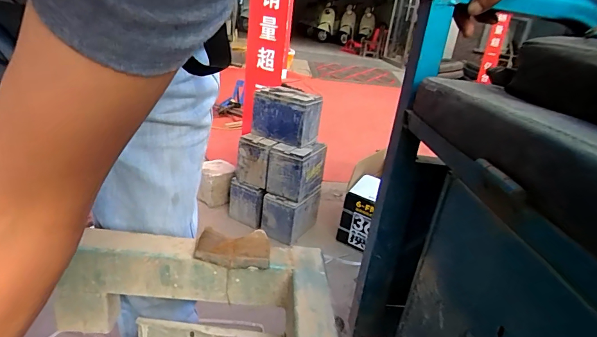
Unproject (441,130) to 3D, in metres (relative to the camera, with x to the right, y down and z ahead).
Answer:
(0.144, -0.038, 0.380)

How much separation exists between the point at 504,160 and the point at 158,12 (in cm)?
24.0

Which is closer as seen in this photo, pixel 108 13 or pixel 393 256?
pixel 108 13

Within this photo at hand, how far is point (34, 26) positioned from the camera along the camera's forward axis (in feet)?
0.538

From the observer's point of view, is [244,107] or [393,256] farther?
[244,107]

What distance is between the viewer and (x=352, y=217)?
4.938 ft

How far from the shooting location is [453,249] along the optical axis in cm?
33.2

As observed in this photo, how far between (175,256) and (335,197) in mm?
1648

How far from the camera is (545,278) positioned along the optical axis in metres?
0.214

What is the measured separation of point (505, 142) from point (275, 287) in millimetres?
286

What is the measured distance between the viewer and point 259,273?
1.398 feet

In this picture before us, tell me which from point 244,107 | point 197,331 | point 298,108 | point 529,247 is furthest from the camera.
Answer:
point 244,107

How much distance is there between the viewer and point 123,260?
41.1 cm

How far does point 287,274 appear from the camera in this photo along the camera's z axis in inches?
16.85

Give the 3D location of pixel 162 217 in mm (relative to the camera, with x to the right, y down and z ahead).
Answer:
(-178, 64, 496)

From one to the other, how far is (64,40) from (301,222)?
4.757 feet

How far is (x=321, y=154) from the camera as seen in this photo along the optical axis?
1.581 meters

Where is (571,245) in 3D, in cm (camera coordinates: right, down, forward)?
(14.6, 4.1, 20.2)

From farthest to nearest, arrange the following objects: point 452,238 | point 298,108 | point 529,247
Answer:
point 298,108, point 452,238, point 529,247

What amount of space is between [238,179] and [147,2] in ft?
4.666

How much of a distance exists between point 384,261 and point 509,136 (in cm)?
35.7

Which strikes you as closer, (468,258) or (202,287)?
(468,258)

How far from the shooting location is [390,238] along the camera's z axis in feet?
1.875
